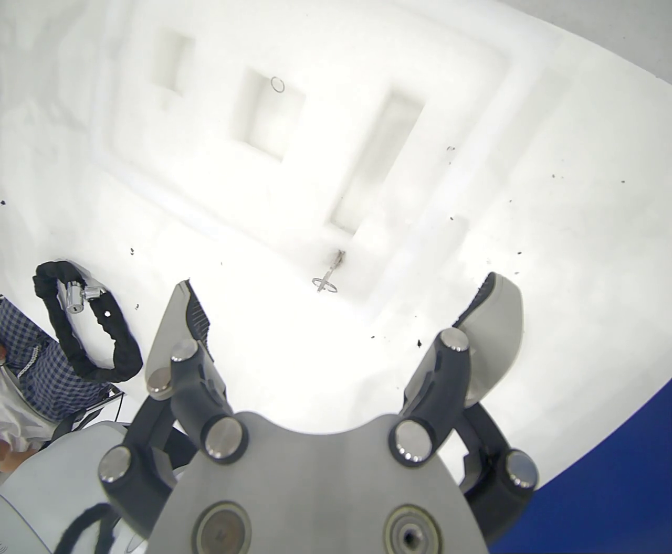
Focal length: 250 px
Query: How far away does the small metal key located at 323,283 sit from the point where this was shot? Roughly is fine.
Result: 20 centimetres
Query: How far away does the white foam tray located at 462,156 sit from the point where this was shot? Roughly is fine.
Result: 14 centimetres
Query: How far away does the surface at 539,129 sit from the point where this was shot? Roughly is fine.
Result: 15 centimetres
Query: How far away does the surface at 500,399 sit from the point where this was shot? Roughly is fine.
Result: 22 centimetres
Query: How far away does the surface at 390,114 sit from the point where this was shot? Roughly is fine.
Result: 15 centimetres
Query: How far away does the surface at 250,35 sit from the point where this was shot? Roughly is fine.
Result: 16 centimetres
